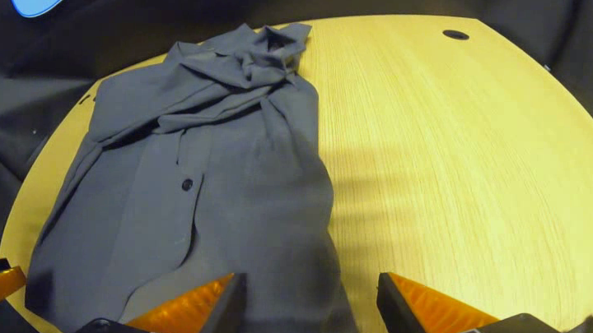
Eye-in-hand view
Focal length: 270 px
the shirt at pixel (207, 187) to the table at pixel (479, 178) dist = 26.4 cm
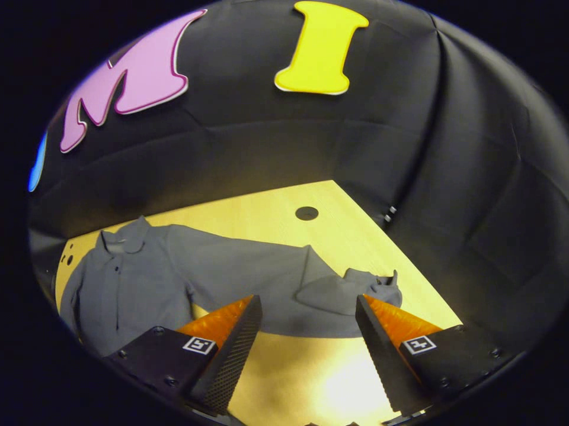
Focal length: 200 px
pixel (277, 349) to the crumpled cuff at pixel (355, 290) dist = 15.4 cm
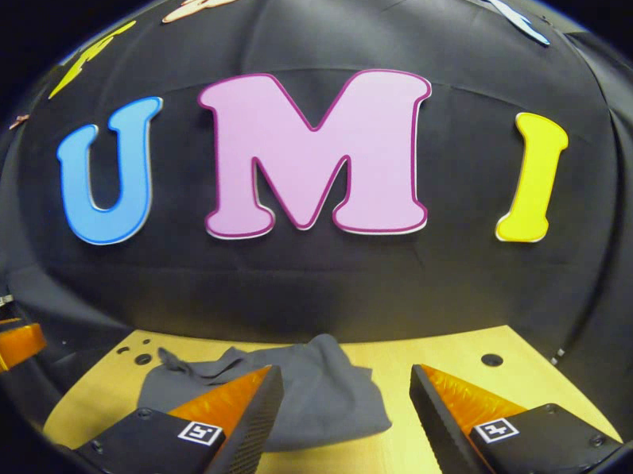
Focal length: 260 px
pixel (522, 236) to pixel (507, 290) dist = 16.0 cm
